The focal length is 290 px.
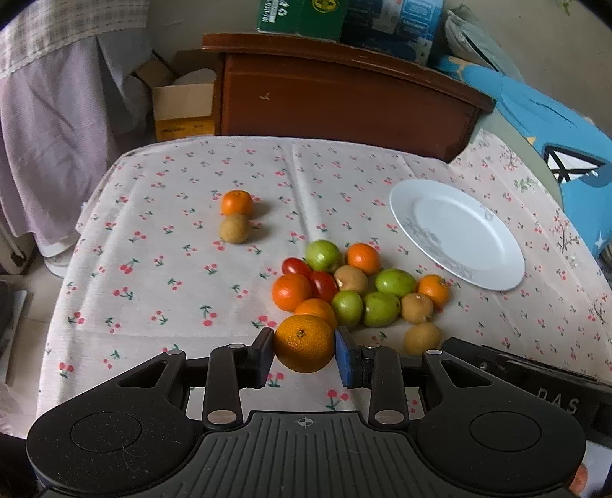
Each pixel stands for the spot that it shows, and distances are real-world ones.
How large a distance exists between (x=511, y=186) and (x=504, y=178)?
22 millimetres

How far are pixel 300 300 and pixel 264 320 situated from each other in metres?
0.031

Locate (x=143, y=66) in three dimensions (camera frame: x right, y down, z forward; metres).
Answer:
(-0.342, -0.413, 0.417)

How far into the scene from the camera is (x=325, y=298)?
216 mm

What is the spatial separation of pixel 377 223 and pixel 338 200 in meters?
0.054

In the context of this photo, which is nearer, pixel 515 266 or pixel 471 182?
pixel 515 266

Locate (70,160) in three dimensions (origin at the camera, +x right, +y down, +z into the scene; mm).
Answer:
(-446, -196, 375)

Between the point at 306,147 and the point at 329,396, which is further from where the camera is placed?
the point at 306,147

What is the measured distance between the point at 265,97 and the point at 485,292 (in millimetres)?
392

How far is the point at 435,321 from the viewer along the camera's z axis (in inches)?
9.13

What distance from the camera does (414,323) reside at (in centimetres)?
21.8

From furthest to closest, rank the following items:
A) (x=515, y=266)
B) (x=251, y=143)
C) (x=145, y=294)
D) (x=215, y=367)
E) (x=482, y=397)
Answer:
(x=251, y=143)
(x=515, y=266)
(x=145, y=294)
(x=215, y=367)
(x=482, y=397)

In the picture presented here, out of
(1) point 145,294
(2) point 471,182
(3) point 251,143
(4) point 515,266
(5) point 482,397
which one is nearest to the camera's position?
(5) point 482,397

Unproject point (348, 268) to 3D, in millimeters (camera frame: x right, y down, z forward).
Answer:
(34, 3, 229)

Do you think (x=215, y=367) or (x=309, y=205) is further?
(x=309, y=205)

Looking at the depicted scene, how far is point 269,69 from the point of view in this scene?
0.335 metres

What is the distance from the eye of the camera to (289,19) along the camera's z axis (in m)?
0.275

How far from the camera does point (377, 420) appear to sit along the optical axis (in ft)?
0.197

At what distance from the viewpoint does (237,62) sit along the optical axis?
1.046 ft

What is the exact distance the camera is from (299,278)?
21.2 cm

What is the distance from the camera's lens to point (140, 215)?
25.9cm

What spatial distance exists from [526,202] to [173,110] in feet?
2.117

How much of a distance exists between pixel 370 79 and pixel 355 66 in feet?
0.126
